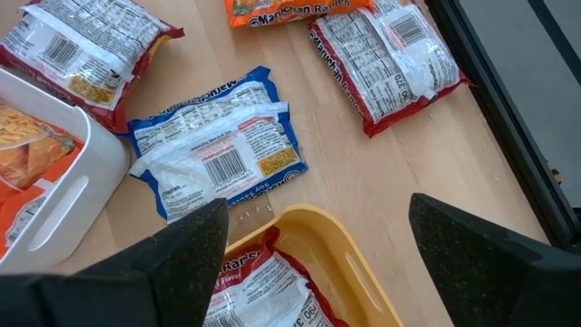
Tell me: right or left, which direction moves the gripper toward the black frame rail at column 508, row 108?
right
Which direction on screen, down or up, brings the black frame rail at column 508, row 108 to the red-and-silver packet at column 259, row 291?
down
Look at the black frame rail at column 508, row 108: is the red-and-silver packet at column 259, row 291 to its left or its right in the photo?
left
Taking the blue packet at column 218, row 149 as the fixed target, in which direction, right or left, must the black frame rail at column 508, row 108 travel within the frame?
left
Reply with right or left: which side of the blue packet at column 218, row 149 is the yellow bin at column 340, row 250 on in the image?
right
Which vertical direction in the frame gets the blue packet at column 218, row 149 over to the yellow bin at column 340, row 250?
down
